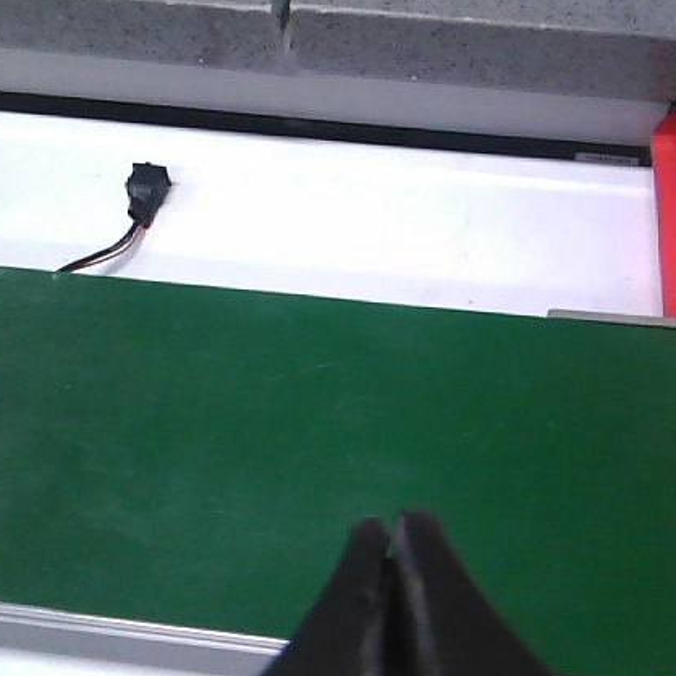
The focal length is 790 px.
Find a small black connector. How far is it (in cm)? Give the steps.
Pixel: (149, 185)
Edges: (131, 217), (157, 164)
Span in the image = √((157 − 131)² + (217 − 164)²) = 59 px
Actual span ≈ 3.6 cm
Distance = focal length × actual span / span in the image = 790 × 3.6 / 59 = 48.2 cm
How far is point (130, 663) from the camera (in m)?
0.333
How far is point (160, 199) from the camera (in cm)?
47.8
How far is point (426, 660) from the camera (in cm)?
7.8
